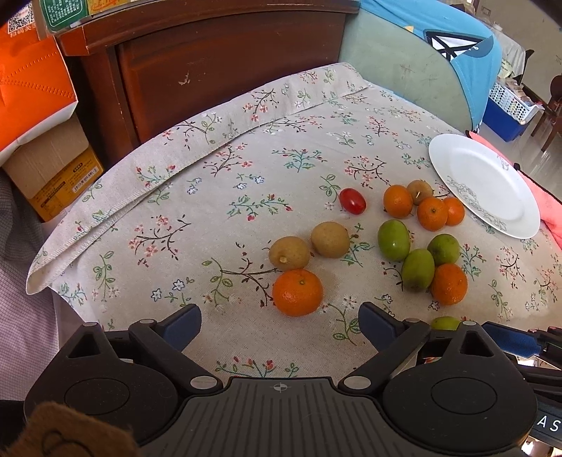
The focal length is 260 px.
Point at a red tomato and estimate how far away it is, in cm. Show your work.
Position in the image: (352, 200)
Opposite edges: (341, 190), (362, 212)
Apparent size = sqrt((362 - 341)^2 + (212 - 190)^2) = 30 px
Real size ≈ 2.8 cm
Depth = focal length * real size / apparent size = 260 * 2.8 / 30 = 24.3 cm
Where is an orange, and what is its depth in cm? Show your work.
Position in the image: (297, 292)
Opposite edges: (272, 297), (322, 288)
Apparent size = sqrt((322 - 272)^2 + (297 - 288)^2) = 51 px
Real size ≈ 3.4 cm
Depth = focal length * real size / apparent size = 260 * 3.4 / 51 = 17.3 cm
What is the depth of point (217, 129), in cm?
26.9
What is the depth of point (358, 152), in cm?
29.4
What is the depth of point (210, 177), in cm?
25.8
